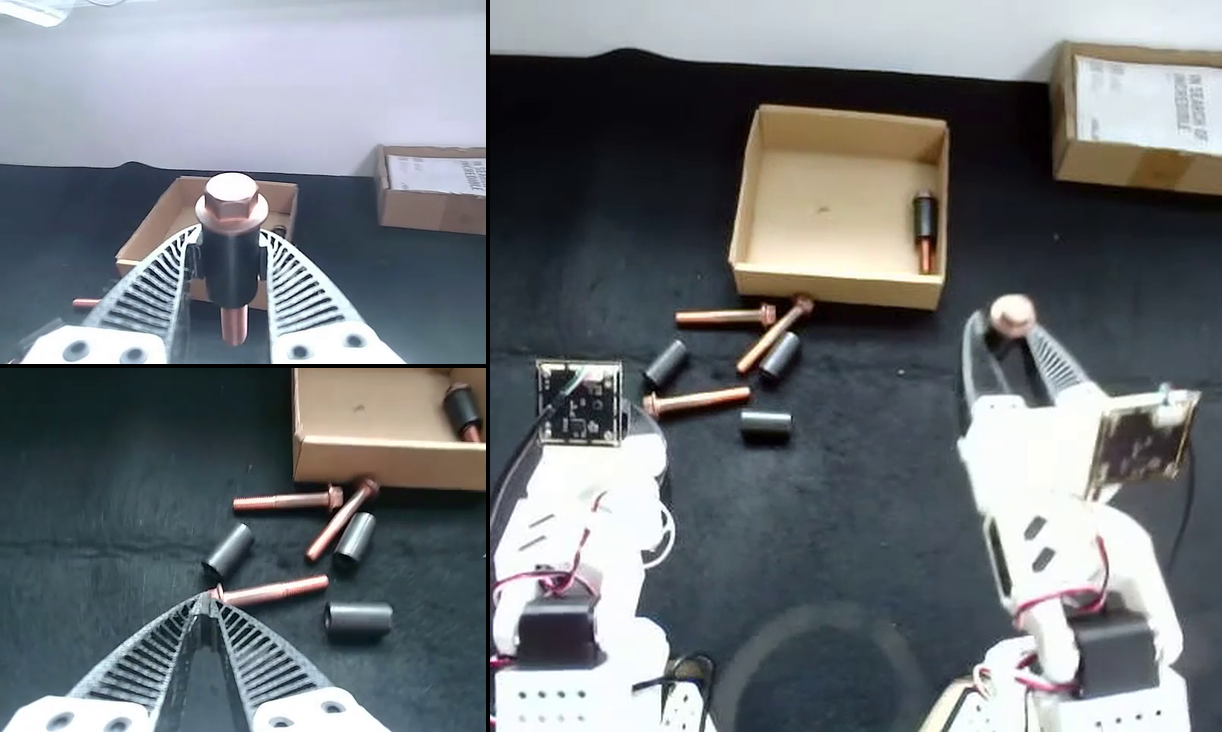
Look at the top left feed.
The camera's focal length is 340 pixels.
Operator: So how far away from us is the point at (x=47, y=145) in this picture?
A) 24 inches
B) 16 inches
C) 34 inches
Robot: A
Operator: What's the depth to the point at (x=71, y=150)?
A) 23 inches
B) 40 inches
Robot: A
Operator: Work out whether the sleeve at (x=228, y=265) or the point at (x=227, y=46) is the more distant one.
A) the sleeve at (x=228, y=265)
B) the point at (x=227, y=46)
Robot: B
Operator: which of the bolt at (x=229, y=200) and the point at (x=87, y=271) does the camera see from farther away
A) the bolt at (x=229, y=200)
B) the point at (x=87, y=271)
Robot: B
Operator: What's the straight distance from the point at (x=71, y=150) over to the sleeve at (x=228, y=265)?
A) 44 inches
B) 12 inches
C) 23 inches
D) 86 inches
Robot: C
